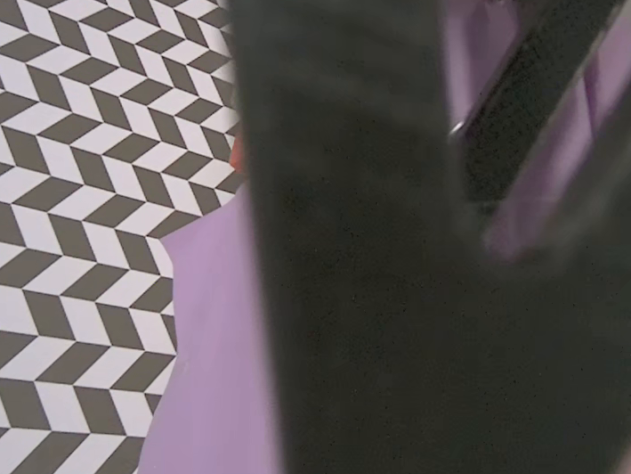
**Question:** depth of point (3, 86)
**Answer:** 49.3cm.

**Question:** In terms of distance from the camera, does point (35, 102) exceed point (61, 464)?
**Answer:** Yes.

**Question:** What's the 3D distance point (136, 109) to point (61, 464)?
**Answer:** Looks like 25.6cm.

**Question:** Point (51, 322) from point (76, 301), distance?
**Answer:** ~2.0cm

